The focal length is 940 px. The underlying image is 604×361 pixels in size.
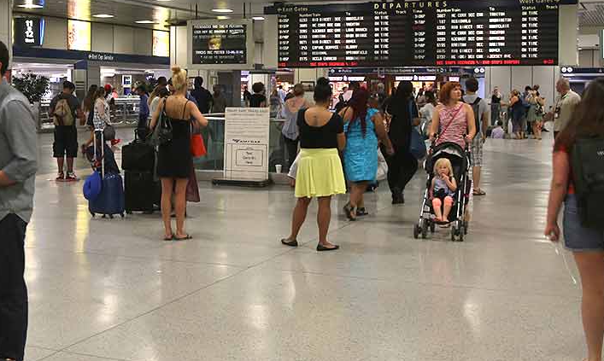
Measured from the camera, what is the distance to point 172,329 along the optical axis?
576 cm

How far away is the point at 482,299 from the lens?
684 centimetres

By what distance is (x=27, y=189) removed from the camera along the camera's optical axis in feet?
14.9

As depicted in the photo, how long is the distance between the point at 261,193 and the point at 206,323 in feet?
24.9

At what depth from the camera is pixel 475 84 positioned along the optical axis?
14.2m

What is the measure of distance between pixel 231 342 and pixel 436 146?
4895mm

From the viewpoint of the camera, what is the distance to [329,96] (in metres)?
8.63

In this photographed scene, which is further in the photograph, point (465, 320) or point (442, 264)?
point (442, 264)

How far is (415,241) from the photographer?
372 inches

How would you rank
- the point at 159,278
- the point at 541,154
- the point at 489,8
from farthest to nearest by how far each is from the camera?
the point at 541,154, the point at 489,8, the point at 159,278

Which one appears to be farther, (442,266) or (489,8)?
(489,8)

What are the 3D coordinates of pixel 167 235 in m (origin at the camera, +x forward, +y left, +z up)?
(9.16, 1.33, -0.55)

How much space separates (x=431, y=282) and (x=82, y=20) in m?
25.8

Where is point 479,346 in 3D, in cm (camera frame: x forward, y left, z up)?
(556, -102, -96)

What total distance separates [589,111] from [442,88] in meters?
5.32

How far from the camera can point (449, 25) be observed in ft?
62.6

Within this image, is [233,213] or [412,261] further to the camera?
[233,213]

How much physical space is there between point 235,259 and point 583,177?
395 centimetres

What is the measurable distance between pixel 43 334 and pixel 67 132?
32.0 ft

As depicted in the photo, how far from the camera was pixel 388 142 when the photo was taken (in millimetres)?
11176

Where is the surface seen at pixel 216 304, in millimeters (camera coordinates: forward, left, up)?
(6471, 590, -854)

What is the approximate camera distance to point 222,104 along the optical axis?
21.4 meters

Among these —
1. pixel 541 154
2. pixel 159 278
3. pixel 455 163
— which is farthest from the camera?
pixel 541 154
